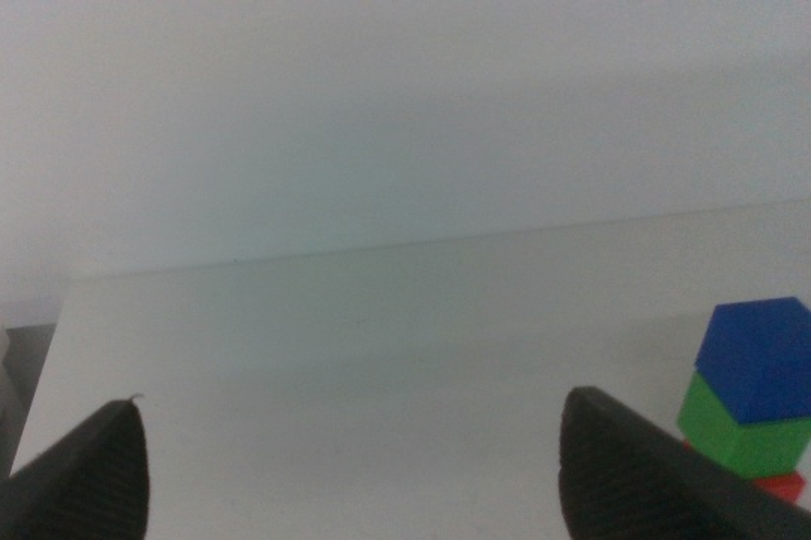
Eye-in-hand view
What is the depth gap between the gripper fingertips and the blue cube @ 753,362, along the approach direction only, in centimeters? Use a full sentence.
Measured along the approach axis, the fingertips are short of the blue cube @ 753,362 by 22.7 cm.
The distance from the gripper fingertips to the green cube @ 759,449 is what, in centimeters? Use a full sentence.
The green cube @ 759,449 is located 38.0 cm from the end effector's fingertips.
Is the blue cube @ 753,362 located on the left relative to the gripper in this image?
No
